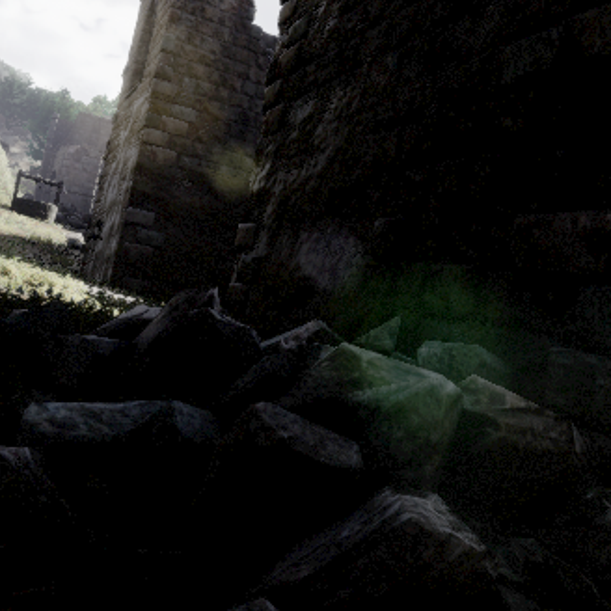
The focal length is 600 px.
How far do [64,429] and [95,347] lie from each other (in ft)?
3.44

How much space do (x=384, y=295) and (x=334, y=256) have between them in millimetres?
1009

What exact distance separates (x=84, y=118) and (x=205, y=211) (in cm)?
4143

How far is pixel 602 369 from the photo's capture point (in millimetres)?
3323

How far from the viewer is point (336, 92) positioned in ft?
21.4

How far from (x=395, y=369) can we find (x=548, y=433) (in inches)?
31.4

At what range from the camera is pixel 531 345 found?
3.75 metres

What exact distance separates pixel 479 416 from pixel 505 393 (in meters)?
0.16

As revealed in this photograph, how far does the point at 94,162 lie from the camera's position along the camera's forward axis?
44492 mm

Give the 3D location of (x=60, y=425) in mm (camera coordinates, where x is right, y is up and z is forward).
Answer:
(-1106, -523, 2752)

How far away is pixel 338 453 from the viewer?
2.16 m

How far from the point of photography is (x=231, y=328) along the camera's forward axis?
3517 millimetres

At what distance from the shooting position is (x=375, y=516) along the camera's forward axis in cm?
192

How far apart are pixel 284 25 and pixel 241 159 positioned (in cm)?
759

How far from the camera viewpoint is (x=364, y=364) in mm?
2575

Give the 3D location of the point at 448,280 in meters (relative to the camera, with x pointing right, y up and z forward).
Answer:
(1.05, 0.21, 4.49)

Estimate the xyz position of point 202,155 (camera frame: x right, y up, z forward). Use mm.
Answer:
(-2750, 4008, 15280)

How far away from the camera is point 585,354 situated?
11.1ft
